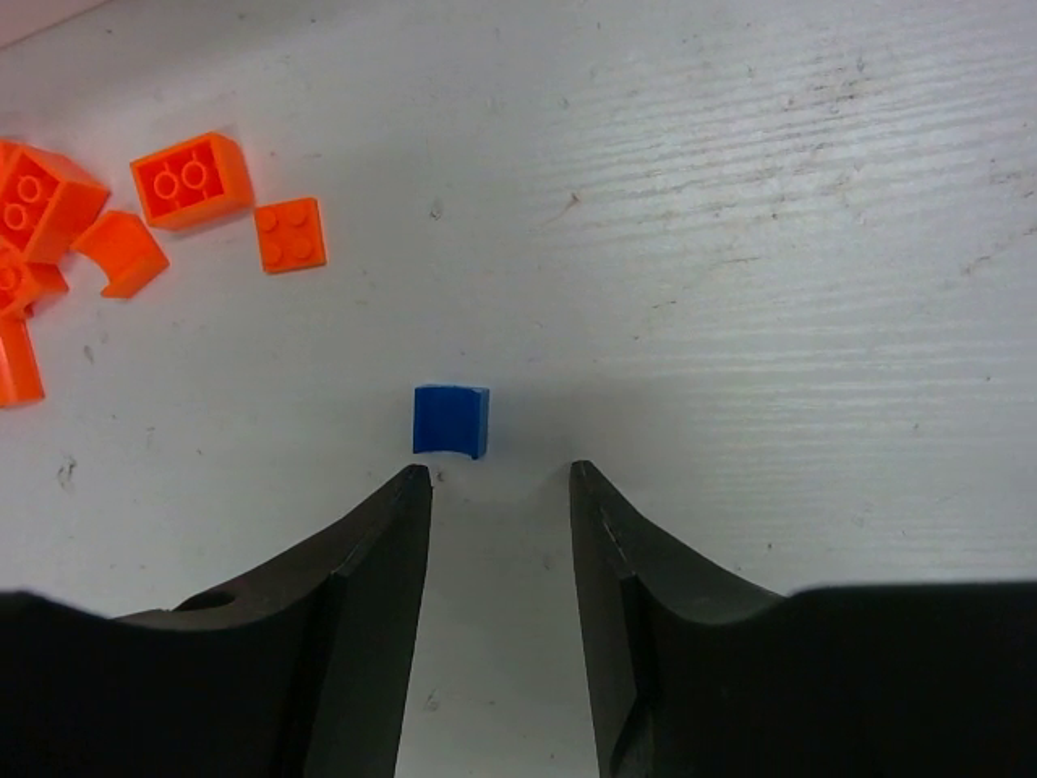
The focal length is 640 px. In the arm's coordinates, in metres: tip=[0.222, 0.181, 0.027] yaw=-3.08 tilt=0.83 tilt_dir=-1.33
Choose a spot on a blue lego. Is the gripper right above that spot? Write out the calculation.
Blue lego: pixel (451, 414)
Where the gripper would land: (505, 471)
Gap right in the picture ≈ -0.011 m
Gap up in the picture ≈ 0.015 m
Picture right, in the arm's axes = (cos(yaw), sin(yaw)) = (cos(-3.08), sin(-3.08)) = (-0.998, -0.062)
Picture up, in the arm's axes = (-sin(yaw), cos(yaw)) = (0.062, -0.998)
Move = gap right * picture right + gap up * picture up = -0.011 * (-0.998, -0.062) + 0.015 * (0.062, -0.998) = (0.012, -0.014) m
Target = tip + move = (0.222, 0.181) + (0.012, -0.014) = (0.234, 0.167) m
Distance to move = sqrt(0.012^2 + (-0.014)^2) = 0.018 m
Lined up (within 0.02 m)? 0.018 < 0.02, so yes
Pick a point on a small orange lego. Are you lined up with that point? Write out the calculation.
Small orange lego: pixel (289, 234)
Where the gripper would land: (505, 471)
Gap right in the picture ≈ -0.052 m
Gap up in the picture ≈ 0.058 m
Picture right, in the arm's axes = (cos(yaw), sin(yaw)) = (cos(-3.08), sin(-3.08)) = (-0.998, -0.062)
Picture up, in the arm's axes = (-sin(yaw), cos(yaw)) = (0.062, -0.998)
Move = gap right * picture right + gap up * picture up = -0.052 * (-0.998, -0.062) + 0.058 * (0.062, -0.998) = (0.055, -0.055) m
Target = tip + move = (0.222, 0.181) + (0.055, -0.055) = (0.277, 0.126) m
Distance to move = sqrt(0.055^2 + (-0.055)^2) = 0.078 m
Lined up (within 0.02 m)? 0.078 >= 0.02, so no
